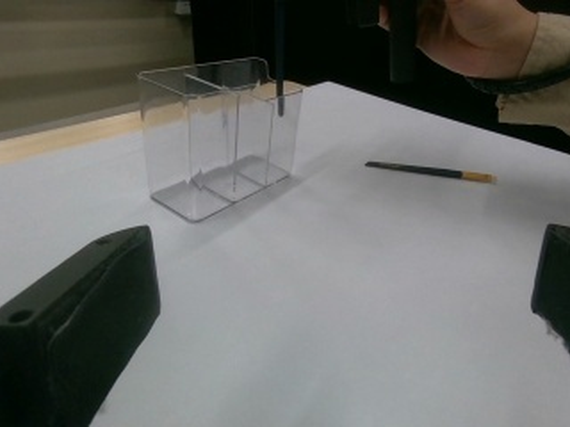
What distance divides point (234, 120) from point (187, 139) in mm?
39

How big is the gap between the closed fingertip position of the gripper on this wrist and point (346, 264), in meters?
0.173

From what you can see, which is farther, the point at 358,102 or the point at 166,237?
the point at 358,102

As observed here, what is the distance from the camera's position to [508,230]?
13.39 inches

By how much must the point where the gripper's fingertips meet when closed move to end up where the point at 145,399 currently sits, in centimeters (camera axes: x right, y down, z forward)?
(-8.1, 8.0, 7.2)

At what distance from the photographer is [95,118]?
4.994 feet

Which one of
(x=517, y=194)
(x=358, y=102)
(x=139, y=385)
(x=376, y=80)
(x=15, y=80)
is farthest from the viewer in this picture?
(x=15, y=80)

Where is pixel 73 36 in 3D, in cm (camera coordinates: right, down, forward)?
(-72.8, -61.4, 137.1)

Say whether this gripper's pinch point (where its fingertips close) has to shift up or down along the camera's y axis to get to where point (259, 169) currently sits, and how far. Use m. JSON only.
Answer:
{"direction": "up", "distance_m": 0.045}

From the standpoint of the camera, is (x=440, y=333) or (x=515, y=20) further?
(x=515, y=20)

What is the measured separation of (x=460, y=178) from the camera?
419 mm

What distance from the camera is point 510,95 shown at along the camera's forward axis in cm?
32.6

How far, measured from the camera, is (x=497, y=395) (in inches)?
7.88

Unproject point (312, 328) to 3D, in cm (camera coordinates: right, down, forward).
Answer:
(1.7, 6.8, 22.9)

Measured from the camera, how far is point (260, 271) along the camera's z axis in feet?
0.874

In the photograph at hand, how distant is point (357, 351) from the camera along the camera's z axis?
0.714 ft

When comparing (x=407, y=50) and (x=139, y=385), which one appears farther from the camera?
(x=407, y=50)

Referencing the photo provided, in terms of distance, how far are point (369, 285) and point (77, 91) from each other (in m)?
1.530

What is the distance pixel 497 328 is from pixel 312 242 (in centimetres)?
13.9

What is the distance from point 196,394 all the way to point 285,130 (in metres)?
0.228

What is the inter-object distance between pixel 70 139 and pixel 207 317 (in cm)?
32.5

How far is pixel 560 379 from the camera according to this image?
0.695 ft

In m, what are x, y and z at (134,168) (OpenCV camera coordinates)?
(-0.139, -0.042, 0.367)

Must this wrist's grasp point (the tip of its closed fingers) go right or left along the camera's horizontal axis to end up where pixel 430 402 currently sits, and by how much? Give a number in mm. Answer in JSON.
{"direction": "right", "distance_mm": 59}

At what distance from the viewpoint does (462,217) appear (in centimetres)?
35.0

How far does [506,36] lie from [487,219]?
0.158 metres

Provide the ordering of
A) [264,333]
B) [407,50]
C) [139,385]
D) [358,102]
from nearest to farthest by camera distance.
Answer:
[139,385], [264,333], [407,50], [358,102]
